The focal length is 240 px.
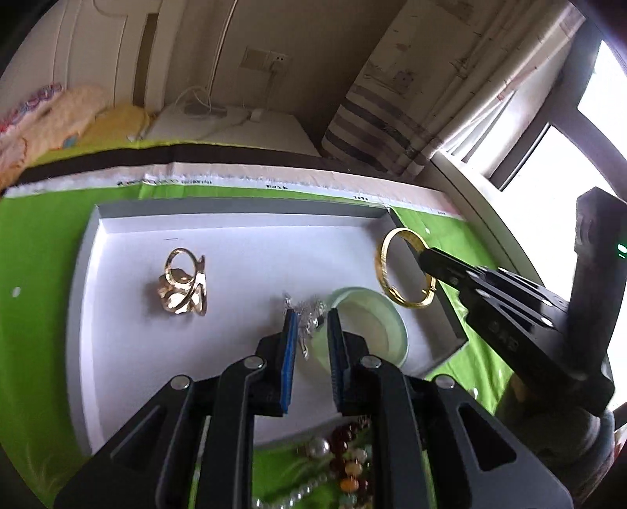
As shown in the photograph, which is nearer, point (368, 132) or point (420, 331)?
point (420, 331)

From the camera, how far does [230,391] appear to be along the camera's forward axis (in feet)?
0.20

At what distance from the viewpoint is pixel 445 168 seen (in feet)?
1.65

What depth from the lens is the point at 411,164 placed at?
1.715 feet

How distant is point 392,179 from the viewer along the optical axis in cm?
39.9

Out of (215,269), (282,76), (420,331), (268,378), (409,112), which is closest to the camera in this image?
(268,378)

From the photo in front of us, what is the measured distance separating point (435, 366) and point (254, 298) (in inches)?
5.85

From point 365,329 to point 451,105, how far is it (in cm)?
53.4

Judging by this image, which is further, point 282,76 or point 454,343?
point 282,76

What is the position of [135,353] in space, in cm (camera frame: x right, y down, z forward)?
(-10.7, 5.8, 10.8)

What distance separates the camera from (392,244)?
0.25 metres

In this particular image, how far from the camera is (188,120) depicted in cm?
57.1

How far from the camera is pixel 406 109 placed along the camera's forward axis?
0.58 meters

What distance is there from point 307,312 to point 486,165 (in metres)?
0.86

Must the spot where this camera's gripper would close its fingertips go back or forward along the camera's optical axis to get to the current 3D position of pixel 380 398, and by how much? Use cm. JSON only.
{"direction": "back", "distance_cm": 7.2}

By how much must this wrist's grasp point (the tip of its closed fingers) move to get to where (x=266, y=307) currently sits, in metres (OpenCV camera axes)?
(-0.032, 0.000, 0.034)

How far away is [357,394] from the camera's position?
0.219 feet

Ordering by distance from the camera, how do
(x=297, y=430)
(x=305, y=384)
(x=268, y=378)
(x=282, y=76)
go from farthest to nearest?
(x=282, y=76) > (x=305, y=384) > (x=297, y=430) > (x=268, y=378)

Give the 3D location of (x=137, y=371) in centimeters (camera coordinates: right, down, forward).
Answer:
(-10.2, 6.7, 10.2)

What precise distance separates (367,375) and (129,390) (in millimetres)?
131

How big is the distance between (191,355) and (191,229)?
0.329ft

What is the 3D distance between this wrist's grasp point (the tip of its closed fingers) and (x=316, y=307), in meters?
0.04

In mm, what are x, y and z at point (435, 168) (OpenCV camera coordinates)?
(312, -226, 527)

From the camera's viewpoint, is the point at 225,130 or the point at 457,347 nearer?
the point at 457,347

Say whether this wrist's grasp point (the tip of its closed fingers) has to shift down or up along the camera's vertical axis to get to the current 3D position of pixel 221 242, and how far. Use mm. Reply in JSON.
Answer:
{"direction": "up", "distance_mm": 47}

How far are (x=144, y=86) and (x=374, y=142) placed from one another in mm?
815

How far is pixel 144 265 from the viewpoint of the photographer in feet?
0.47
